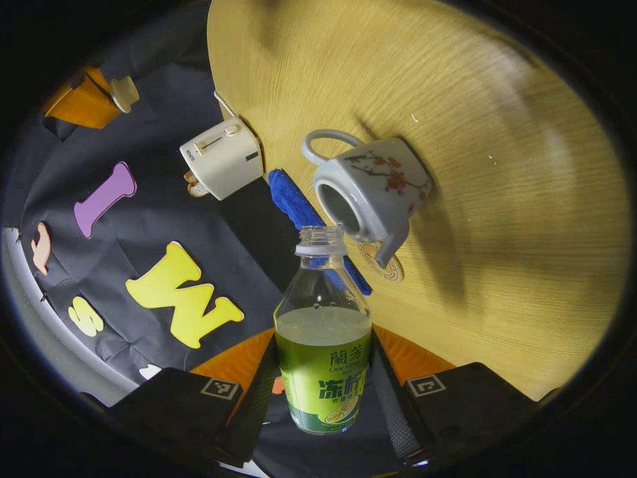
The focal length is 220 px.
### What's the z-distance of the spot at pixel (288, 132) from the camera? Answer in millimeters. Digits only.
263

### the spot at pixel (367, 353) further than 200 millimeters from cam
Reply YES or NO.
NO.

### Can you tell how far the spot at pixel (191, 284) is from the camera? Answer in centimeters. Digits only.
54.8

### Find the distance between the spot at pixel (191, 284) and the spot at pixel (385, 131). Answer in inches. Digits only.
25.6

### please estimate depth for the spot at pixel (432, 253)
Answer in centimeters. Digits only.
17.4

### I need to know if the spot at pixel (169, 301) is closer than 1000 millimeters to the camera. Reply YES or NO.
YES.

